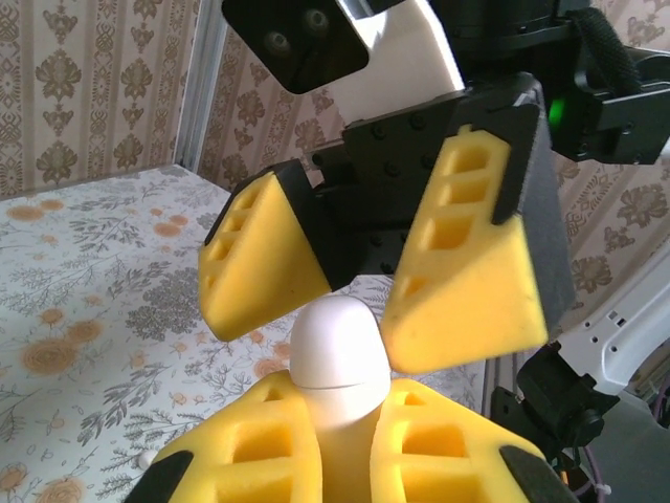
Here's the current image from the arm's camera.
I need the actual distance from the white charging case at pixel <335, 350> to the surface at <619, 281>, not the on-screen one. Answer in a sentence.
The segment joining the white charging case at pixel <335, 350> and the surface at <619, 281> has a length of 76.8 cm.

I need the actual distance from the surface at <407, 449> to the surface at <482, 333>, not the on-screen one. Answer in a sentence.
The segment joining the surface at <407, 449> and the surface at <482, 333> has a length of 3.1 cm.

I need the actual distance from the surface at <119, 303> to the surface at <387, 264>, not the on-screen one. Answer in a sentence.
The segment joining the surface at <119, 303> and the surface at <387, 264> has a length of 41.1 cm.

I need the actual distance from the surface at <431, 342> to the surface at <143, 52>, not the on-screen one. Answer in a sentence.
The segment joining the surface at <431, 342> and the surface at <143, 52> has a length of 79.3 cm.

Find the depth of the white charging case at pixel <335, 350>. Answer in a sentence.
The white charging case at pixel <335, 350> appears at a camera distance of 7.9 cm.

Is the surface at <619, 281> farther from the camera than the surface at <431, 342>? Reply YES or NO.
YES

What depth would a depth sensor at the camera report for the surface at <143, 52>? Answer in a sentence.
The camera's distance to the surface at <143, 52> comes out to 69.7 cm.

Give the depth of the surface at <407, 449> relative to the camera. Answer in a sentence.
Judging by eye, the surface at <407, 449> is 7.1 cm from the camera.

